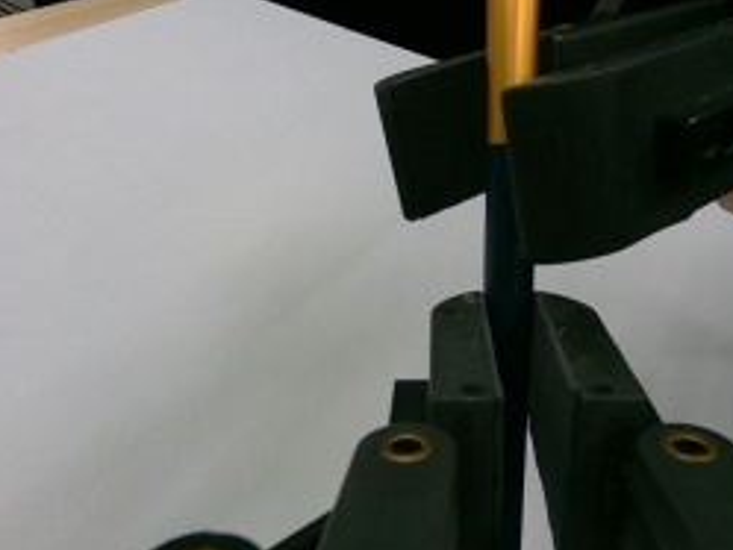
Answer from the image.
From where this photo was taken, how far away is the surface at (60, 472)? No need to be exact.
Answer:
221 millimetres
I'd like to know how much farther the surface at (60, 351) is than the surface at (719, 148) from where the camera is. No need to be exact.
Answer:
177 millimetres
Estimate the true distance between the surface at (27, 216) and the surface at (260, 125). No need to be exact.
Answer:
144 millimetres
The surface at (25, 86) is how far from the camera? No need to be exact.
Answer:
418 millimetres
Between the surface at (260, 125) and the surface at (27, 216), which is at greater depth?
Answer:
The surface at (260, 125)
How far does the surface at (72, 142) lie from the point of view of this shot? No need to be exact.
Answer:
376 millimetres
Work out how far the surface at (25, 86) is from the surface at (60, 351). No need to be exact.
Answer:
229 millimetres
